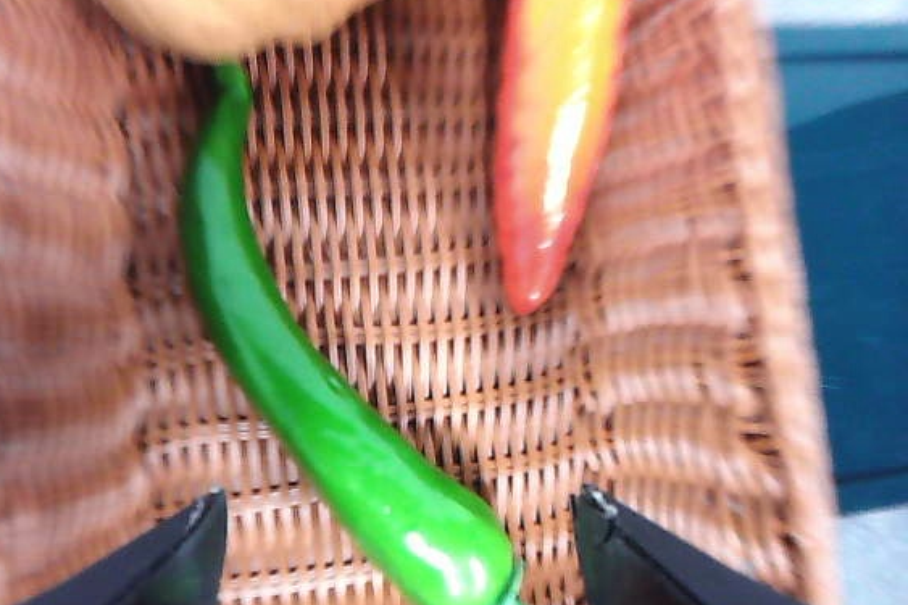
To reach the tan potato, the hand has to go left.
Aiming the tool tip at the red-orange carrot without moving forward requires 4.2 cm right and 6.3 cm up.
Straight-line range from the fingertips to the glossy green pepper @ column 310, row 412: 5.6 cm.
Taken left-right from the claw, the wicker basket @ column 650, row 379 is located 7.3 cm right.
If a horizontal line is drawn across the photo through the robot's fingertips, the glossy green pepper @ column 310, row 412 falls above it.
